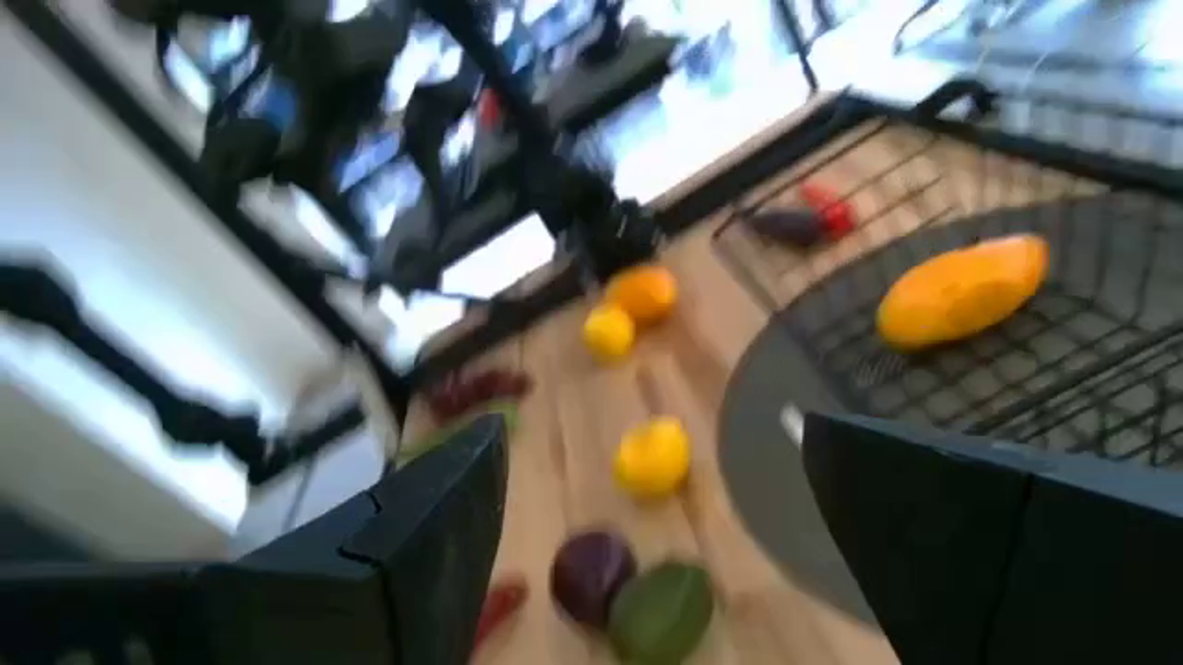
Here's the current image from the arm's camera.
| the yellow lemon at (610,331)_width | 2.2 inches |
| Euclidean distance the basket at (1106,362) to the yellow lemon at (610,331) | 15.9 inches |
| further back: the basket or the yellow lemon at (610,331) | the yellow lemon |
